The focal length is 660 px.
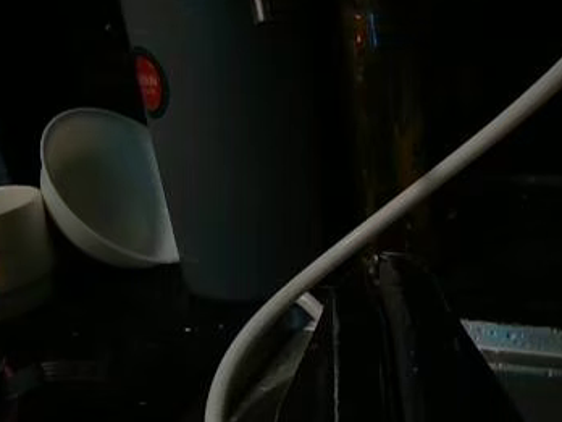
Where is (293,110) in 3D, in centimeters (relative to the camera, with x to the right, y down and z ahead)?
(0.8, -6.5, 41.5)

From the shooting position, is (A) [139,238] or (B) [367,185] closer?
(B) [367,185]

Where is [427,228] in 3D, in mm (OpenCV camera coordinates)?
(102, 12, 445)

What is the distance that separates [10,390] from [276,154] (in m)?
0.201

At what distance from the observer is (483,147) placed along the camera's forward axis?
0.328 metres

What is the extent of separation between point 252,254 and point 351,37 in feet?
0.511

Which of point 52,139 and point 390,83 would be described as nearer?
point 390,83

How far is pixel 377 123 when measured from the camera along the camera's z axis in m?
0.404

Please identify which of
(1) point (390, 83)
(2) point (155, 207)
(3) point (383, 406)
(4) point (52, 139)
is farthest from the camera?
(2) point (155, 207)

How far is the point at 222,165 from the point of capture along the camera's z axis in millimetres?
416

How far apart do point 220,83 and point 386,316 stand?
0.329m

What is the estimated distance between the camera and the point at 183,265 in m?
0.476

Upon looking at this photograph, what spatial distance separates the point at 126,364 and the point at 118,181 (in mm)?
196

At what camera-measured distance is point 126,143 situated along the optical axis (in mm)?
563

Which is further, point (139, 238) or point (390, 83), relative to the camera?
point (139, 238)

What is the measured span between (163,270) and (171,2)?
212mm

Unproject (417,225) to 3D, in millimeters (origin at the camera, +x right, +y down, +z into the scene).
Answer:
(94, 9, 440)

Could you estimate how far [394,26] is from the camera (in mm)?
387

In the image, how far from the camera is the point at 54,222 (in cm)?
48.5

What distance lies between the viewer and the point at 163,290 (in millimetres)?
483

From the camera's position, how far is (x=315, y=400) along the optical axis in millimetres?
75

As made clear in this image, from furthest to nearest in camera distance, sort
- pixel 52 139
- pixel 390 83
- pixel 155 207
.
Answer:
pixel 155 207
pixel 52 139
pixel 390 83

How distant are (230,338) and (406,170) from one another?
0.510ft
